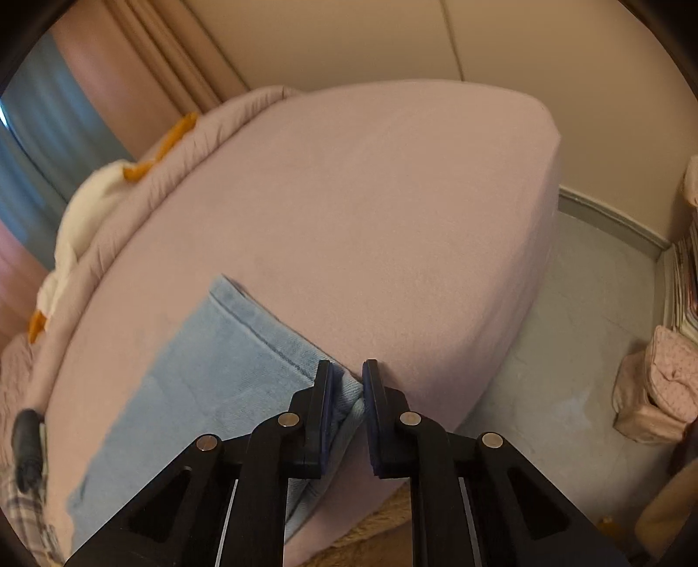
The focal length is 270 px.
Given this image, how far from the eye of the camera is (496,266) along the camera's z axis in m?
0.129

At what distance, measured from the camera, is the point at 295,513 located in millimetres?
87

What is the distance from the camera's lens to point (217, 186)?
329 mm

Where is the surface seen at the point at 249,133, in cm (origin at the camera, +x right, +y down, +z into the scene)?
(-20.1, -33.9, 44.7)

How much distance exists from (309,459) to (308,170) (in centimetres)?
24.2

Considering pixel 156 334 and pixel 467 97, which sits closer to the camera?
pixel 156 334

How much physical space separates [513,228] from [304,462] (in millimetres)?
159

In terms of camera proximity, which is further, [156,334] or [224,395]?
[156,334]

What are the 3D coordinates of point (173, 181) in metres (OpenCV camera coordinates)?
(-0.405, -0.275, 0.485)

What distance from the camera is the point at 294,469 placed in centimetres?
6.3

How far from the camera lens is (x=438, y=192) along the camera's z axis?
6.13 inches

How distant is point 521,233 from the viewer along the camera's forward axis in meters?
0.136

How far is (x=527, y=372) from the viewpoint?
0.502 metres

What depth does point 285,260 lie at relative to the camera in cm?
17.2

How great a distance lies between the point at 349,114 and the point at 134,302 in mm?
367

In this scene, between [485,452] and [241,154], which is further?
[241,154]

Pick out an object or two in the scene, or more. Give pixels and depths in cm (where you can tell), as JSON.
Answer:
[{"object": "white plush toy", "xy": [87, 204]}, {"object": "pants", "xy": [209, 371], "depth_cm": 14.2}, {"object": "pale floor", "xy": [588, 327]}]

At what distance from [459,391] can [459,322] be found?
0.126 feet
